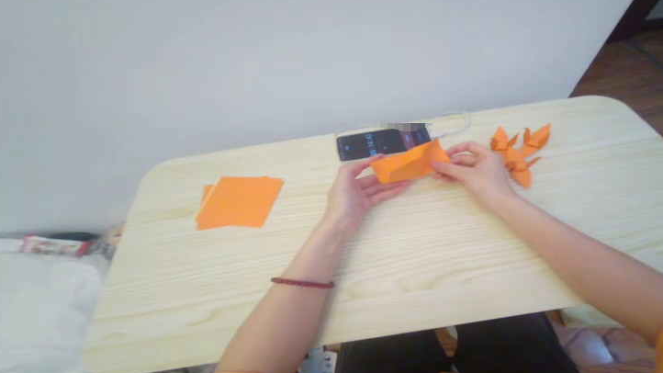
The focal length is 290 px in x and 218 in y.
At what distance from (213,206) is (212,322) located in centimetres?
20.4

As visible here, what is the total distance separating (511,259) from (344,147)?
0.315 m

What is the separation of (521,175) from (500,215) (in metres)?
0.104

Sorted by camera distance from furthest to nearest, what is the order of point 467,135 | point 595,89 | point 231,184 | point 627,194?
point 595,89
point 231,184
point 467,135
point 627,194

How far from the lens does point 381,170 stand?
1.227ft

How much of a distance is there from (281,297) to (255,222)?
0.166m

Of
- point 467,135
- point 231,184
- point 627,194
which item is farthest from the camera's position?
point 231,184

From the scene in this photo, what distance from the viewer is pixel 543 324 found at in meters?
0.360

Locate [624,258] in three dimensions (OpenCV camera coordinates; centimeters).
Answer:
(26.9, 8.8, 21.5)

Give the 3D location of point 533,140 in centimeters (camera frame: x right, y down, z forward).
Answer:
(28.4, -9.0, 37.2)

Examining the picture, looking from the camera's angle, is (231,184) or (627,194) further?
(231,184)

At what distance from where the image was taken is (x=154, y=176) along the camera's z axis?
1.741ft

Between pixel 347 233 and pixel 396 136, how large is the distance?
230 millimetres

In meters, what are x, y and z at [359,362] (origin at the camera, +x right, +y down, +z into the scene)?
(0.037, 0.327, 0.387)

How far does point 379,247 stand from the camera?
34.6cm

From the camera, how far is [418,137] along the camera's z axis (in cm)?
44.1

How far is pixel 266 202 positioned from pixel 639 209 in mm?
493

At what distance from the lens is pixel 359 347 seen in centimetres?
40.2

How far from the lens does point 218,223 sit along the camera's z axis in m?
0.444

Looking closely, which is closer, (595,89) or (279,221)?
(279,221)

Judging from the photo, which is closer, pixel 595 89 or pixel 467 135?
pixel 467 135

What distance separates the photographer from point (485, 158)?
33.0 cm

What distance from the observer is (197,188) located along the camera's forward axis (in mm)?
496
